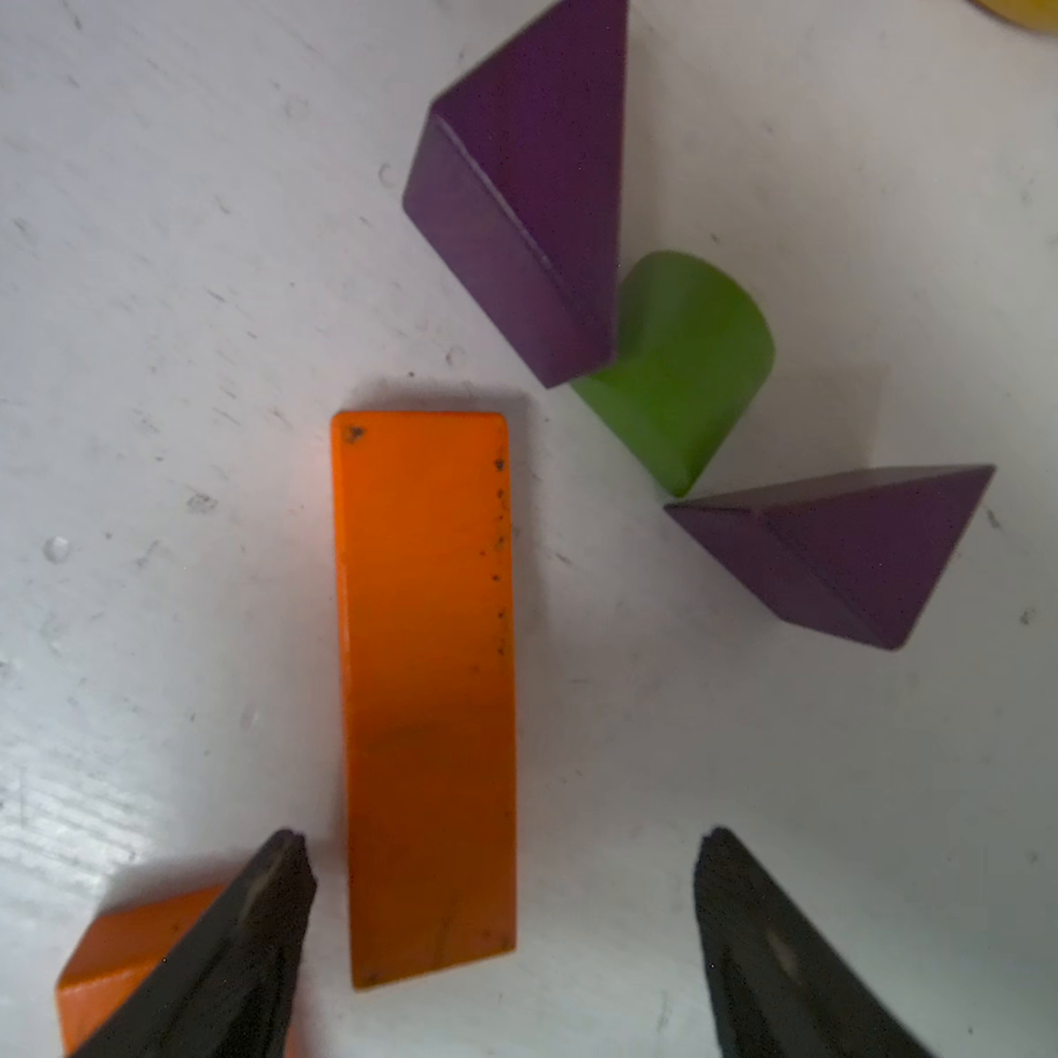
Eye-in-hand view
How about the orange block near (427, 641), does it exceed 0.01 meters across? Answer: yes
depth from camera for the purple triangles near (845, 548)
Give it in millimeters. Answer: 106 millimeters
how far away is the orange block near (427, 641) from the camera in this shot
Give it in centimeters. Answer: 9.8 centimeters
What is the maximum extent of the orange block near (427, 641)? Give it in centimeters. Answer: 8.9 centimeters
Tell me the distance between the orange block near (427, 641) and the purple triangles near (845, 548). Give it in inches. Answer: 3.0 inches
